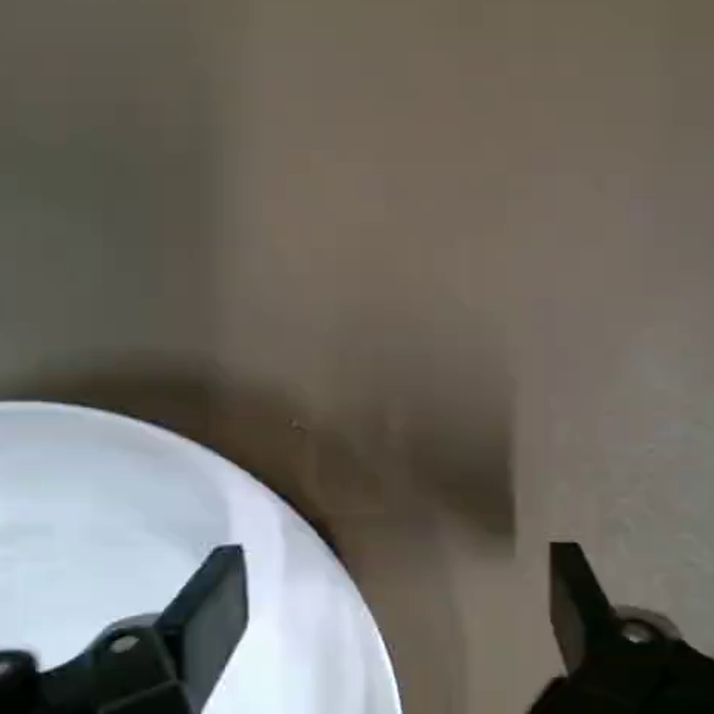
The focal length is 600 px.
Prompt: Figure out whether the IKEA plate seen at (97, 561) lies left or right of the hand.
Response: left

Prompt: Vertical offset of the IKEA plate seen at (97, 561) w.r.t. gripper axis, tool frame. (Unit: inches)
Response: 0.2 inches down

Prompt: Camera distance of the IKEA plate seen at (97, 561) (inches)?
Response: ~6.4 inches

